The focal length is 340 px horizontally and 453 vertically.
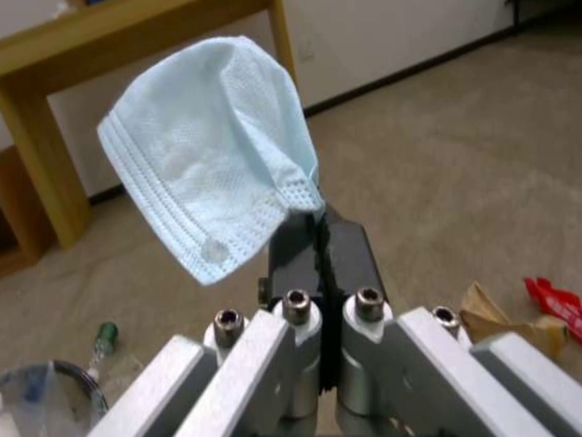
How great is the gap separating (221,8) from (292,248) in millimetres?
1956

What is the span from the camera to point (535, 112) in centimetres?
134.6

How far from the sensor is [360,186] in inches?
53.58

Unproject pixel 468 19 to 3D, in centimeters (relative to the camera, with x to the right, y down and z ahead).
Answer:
(111.0, -93.7, 213.2)

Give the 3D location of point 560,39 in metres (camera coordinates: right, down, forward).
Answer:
(1.431, -0.717, 1.824)

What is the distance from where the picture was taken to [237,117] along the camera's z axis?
0.114m

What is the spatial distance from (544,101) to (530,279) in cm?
92.4

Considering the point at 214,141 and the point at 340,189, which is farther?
the point at 340,189

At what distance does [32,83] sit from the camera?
174.3cm

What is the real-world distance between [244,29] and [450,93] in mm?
1182

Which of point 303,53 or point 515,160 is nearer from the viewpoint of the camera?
point 515,160

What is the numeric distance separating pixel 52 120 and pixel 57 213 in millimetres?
441

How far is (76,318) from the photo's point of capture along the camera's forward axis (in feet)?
4.054

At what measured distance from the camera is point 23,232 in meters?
1.667

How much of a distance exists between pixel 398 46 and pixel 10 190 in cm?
226.7

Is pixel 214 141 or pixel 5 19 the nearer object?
pixel 214 141

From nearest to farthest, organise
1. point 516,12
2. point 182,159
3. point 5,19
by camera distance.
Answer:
point 182,159
point 5,19
point 516,12

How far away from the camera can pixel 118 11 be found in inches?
62.14

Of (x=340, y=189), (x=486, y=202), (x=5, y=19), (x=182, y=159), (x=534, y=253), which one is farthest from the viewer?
(x=5, y=19)

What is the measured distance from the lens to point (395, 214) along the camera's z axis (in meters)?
1.151

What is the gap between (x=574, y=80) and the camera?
1432 mm

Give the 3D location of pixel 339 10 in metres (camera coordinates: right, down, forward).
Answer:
(0.291, -0.951, 2.045)

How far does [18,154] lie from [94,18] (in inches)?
28.50
